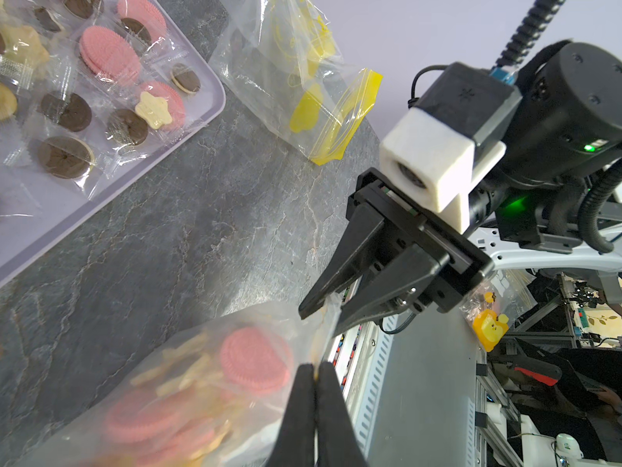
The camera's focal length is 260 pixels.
**Question:** For this image, determine the depth of the spot at <410, 297>. (in cm) Round it.
**Answer:** 15 cm

**Question:** What's the distance to the spot at <486, 325> from the camera position (cm)? Round it.
**Answer:** 71 cm

**Question:** Depth order question: does the spot at <263, 166> come after the spot at <10, 271> going away from the camera?
**Answer:** Yes

